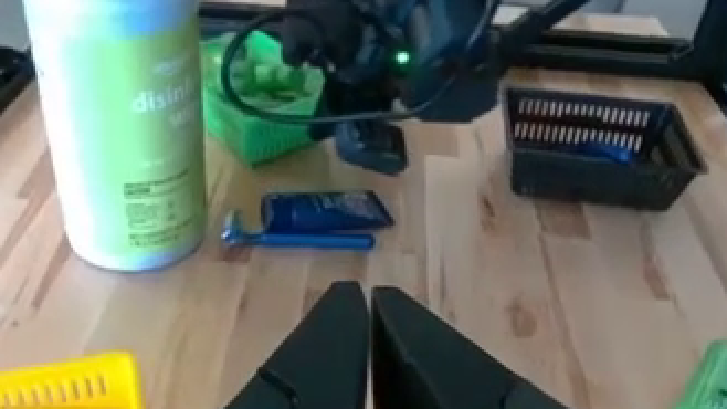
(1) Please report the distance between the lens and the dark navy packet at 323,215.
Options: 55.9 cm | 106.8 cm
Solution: 55.9 cm
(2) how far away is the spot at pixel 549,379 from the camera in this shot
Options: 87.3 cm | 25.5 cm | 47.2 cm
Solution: 47.2 cm
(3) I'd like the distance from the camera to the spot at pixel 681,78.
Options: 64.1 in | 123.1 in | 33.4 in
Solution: 33.4 in
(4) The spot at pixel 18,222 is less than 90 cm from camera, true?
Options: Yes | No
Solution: Yes
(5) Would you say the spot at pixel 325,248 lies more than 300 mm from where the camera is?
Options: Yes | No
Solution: Yes
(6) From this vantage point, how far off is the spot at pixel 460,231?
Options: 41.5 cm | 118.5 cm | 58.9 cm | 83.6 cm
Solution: 58.9 cm
